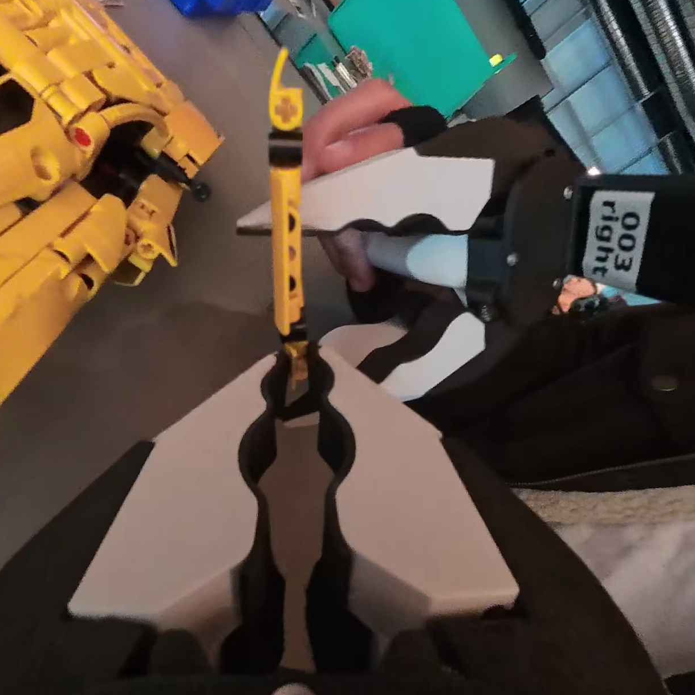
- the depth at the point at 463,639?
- 5.9 cm
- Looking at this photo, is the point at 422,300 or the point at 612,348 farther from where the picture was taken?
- the point at 612,348
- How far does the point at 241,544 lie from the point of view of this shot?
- 6.9 cm
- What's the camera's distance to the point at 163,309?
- 21.0 cm
